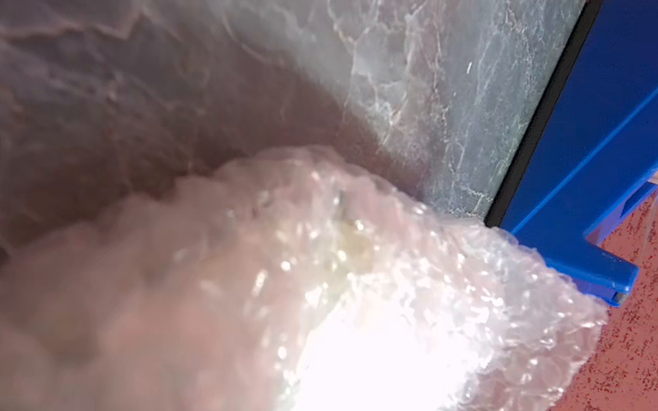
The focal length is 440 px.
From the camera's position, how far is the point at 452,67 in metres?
0.16

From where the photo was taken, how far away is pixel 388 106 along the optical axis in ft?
0.42

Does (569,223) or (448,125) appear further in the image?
(569,223)

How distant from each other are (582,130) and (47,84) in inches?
10.63

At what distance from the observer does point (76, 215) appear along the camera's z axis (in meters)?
0.06

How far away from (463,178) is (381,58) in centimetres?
10.4

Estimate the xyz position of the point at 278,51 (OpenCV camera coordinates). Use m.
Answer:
(-0.010, -0.027, 0.083)

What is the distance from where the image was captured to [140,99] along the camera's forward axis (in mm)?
61

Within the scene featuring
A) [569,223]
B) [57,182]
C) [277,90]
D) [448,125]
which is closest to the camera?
[57,182]

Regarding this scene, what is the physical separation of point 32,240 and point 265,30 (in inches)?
2.01

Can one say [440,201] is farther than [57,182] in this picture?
Yes

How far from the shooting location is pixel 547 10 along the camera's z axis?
0.744 feet

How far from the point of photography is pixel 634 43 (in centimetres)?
26.9

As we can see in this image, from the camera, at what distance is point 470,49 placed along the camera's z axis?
164 millimetres

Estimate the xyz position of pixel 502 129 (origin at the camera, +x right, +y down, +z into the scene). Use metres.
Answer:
(0.080, -0.034, 0.233)

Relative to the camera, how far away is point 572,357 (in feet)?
0.62

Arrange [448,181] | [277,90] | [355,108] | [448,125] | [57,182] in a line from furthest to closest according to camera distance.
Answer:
[448,181] → [448,125] → [355,108] → [277,90] → [57,182]

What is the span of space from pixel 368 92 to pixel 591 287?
0.19 meters

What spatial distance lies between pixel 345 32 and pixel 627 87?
219mm

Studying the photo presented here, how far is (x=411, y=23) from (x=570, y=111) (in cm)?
17.9

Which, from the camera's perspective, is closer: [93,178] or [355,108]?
[93,178]

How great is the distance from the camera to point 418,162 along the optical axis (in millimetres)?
157

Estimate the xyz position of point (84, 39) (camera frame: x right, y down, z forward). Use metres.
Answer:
(-0.031, -0.020, 0.052)
